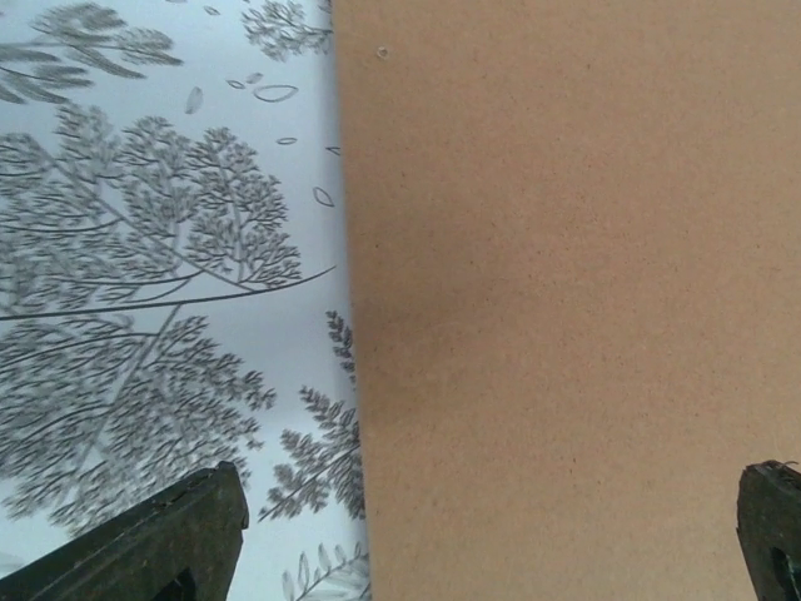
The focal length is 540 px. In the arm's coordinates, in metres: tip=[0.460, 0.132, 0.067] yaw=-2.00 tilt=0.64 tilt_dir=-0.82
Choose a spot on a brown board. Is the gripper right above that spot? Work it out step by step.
Brown board: at (676, 188)
Where the gripper would land: (433, 455)
Offset right in the image ≈ 0.081 m
Offset up in the image ≈ 0.082 m
Image right, in the arm's axes = (cos(yaw), sin(yaw)) = (cos(-2.00), sin(-2.00)) = (-0.416, -0.909)
Image up, in the arm's axes = (-sin(yaw), cos(yaw)) = (0.909, -0.416)
Move = offset right · image right + offset up · image up = 0.081 · (-0.416, -0.909) + 0.082 · (0.909, -0.416) = (0.041, -0.108) m
Target = tip + move = (0.460, 0.132) + (0.041, -0.108) = (0.501, 0.024) m
Distance to move = √(0.041² + (-0.108)²) = 0.116 m
Lined up (within 0.02 m)? 0.116 ≥ 0.02, so no
